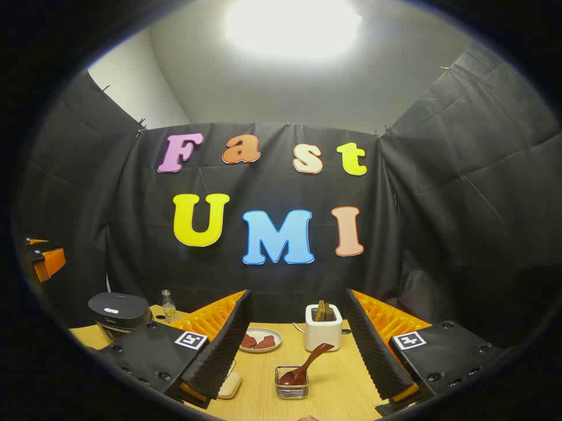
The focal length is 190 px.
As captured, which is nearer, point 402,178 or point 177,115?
point 402,178

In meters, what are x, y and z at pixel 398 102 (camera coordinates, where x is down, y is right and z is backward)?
(-1.615, 1.461, -1.647)

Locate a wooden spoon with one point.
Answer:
(304,363)

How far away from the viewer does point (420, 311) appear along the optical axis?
0.626 m

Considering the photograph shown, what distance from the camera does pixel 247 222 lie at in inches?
37.61

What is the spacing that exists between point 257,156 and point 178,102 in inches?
108.77

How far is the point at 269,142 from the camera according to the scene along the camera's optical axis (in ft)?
3.674

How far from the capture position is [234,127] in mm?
1123

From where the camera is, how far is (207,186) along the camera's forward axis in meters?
1.002

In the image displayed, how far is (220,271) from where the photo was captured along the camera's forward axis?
2.894ft

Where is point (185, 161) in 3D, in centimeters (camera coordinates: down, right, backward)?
(-35.1, -60.6, -102.9)

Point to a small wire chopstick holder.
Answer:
[293,390]

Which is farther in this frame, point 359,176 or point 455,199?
point 359,176

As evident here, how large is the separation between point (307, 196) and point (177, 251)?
0.816m

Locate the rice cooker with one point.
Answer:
[117, 313]

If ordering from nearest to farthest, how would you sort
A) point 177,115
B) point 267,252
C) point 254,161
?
point 267,252, point 254,161, point 177,115

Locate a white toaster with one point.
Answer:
(323, 331)

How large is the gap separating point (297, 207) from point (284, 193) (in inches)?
4.60

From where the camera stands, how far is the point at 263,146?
1.108 m

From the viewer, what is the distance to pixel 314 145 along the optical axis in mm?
1144

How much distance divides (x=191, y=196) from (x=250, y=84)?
2.137m
